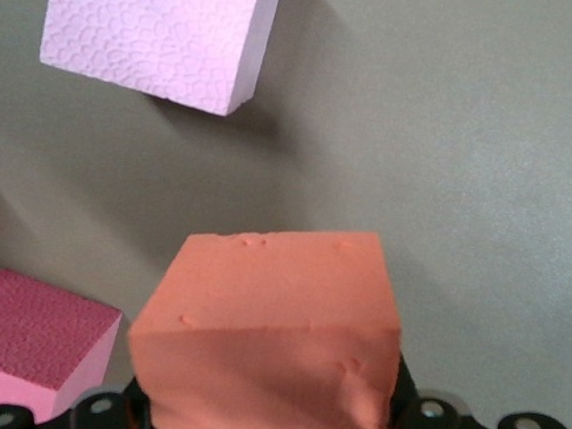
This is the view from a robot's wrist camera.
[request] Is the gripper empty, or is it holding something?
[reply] Holding something
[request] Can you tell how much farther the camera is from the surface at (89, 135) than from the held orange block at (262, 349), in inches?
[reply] Something like 4 in.
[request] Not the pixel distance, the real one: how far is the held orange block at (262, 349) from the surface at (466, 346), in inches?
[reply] That's roughly 6 in.
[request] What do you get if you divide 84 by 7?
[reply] 12
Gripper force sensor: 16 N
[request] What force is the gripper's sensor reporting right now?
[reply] The gripper's force sensor reads 16 N.
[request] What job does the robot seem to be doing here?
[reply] Picking up or moving foam blocks
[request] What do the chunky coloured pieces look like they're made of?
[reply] They look like they're made of foam.
